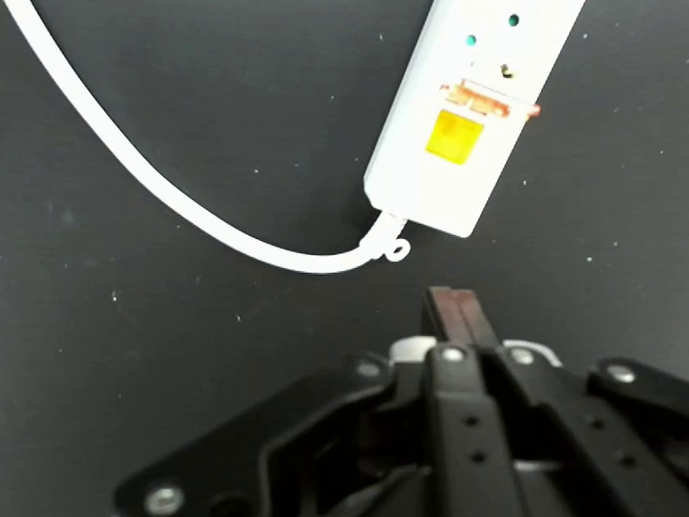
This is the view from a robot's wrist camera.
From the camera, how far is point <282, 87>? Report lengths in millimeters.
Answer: about 282 millimeters
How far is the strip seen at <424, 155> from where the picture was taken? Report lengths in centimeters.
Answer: about 26 centimeters
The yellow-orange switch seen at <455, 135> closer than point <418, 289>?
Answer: yes
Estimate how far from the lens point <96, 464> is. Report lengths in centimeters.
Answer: about 36 centimeters
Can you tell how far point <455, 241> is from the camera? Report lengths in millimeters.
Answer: about 319 millimeters
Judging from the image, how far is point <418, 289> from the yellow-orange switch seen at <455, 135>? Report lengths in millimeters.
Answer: about 100 millimeters
